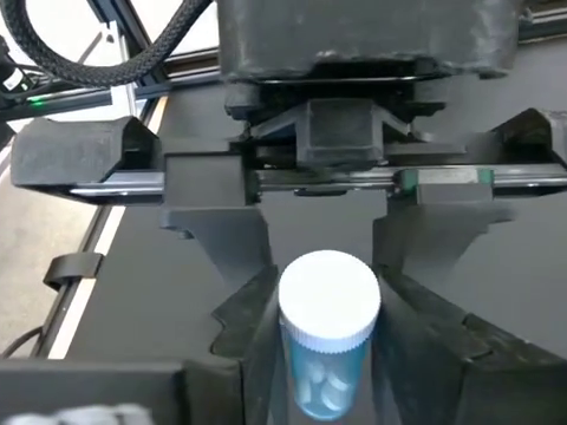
For the teal bottle at pixel (x=327, y=337) and the spot at (x=0, y=176), which is farther from the camera? The spot at (x=0, y=176).
Depth check: is the spot at (x=540, y=288) in front of the spot at (x=440, y=220) from the camera's point of view? True or false? False.
Depth to the spot at (x=310, y=243), please. Roughly is fine. Around 32 centimeters.
The spot at (x=344, y=206) — depth? Roughly is fine. Around 34 centimeters.
Relative to the camera, is the spot at (x=438, y=158) nearer than the spot at (x=462, y=31)? True or false? False.
